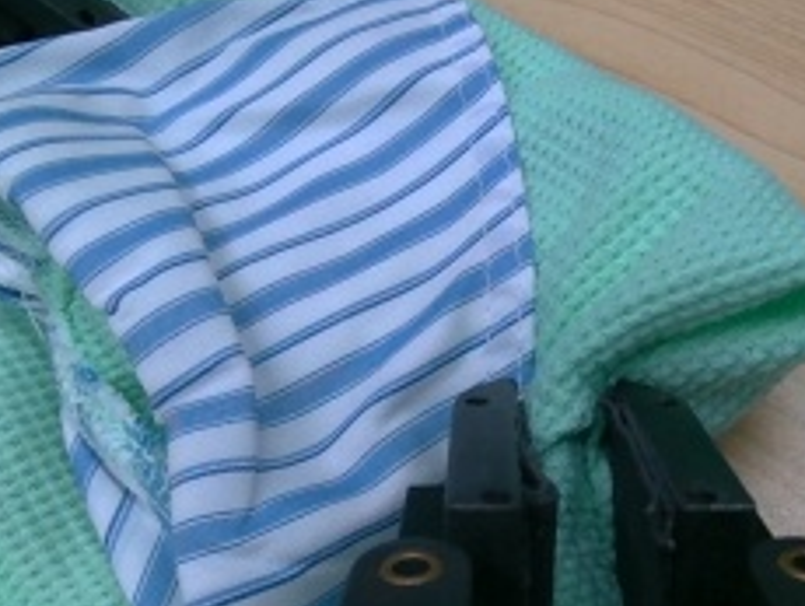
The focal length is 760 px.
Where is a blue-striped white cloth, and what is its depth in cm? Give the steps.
Position in the image: (239, 155)
Edge pixels: (56, 377), (502, 105)
Size in the image = sqrt((502 - 56)^2 + (377 - 105)^2) = 522 px
Physical size: about 7.7 cm
Depth = focal length * physical size / size in the image = 760 * 7.7 / 522 = 11.2 cm
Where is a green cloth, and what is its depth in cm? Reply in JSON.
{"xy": [698, 285], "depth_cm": 9.1}
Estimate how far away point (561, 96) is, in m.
0.120
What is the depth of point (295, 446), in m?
0.097
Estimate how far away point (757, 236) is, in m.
0.092
